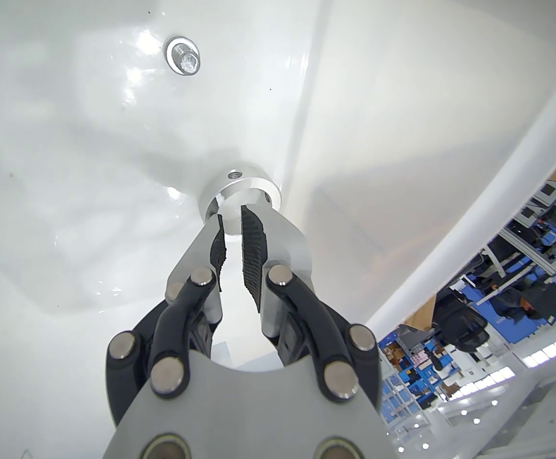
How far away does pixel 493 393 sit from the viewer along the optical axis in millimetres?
3639

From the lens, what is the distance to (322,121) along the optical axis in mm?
137

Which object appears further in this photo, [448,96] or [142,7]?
[448,96]

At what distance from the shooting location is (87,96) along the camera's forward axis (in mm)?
79

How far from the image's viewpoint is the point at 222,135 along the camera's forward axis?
0.378 ft

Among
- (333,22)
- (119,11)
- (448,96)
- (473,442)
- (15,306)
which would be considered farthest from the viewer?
(473,442)

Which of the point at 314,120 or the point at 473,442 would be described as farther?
the point at 473,442

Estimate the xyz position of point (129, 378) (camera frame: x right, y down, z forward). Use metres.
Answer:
(-0.041, 0.041, 0.059)

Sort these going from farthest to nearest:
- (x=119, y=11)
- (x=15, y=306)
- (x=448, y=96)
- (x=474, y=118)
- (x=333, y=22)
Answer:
(x=474, y=118), (x=448, y=96), (x=15, y=306), (x=333, y=22), (x=119, y=11)

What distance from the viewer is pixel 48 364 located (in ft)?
0.60

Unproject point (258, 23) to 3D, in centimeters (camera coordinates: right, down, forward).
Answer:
(-0.8, -8.6, 8.9)

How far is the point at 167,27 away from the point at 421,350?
5.55 metres

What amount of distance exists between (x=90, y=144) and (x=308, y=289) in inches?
4.34

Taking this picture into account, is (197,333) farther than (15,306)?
No

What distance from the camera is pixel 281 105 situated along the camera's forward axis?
0.12 m

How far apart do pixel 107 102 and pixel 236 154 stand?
0.06 metres

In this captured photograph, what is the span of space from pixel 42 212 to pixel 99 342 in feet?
0.50

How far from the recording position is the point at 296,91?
117 millimetres

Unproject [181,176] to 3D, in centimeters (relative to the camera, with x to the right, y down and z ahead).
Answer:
(-5.4, -2.8, 12.1)

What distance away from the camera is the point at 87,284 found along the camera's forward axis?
0.14 m

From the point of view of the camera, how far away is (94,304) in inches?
6.18

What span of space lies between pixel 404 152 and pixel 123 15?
0.678ft

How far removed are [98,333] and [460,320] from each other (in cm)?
397.6
